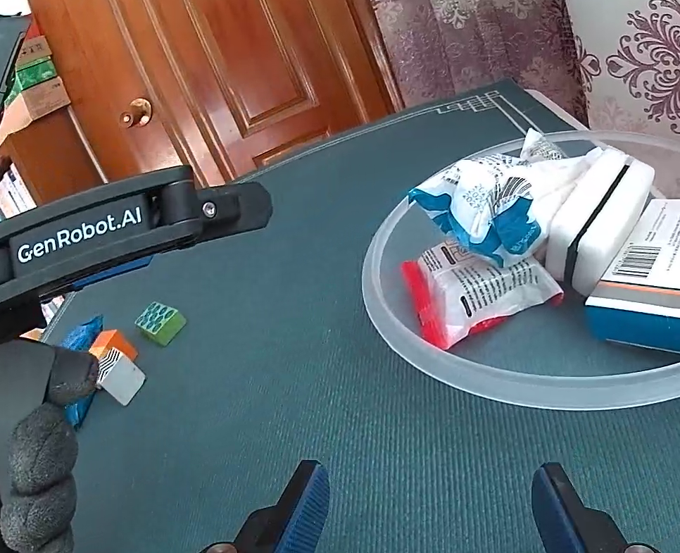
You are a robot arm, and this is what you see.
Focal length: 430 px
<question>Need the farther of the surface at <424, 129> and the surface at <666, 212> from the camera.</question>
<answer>It would be the surface at <424, 129>.</answer>
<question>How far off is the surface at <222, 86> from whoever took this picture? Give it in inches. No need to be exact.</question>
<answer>Close to 36 inches.</answer>
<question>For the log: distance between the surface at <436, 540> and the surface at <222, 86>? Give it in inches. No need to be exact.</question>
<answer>I get 39 inches.</answer>
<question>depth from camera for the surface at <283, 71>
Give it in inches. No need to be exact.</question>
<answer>Around 35 inches.</answer>
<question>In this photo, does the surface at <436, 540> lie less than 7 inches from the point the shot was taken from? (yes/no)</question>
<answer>yes</answer>
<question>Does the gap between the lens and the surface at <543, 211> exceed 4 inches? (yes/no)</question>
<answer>yes</answer>
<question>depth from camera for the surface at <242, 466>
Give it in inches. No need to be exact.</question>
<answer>Estimated at 8 inches.</answer>
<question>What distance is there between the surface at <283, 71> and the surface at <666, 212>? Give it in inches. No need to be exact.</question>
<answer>Estimated: 35 inches.</answer>
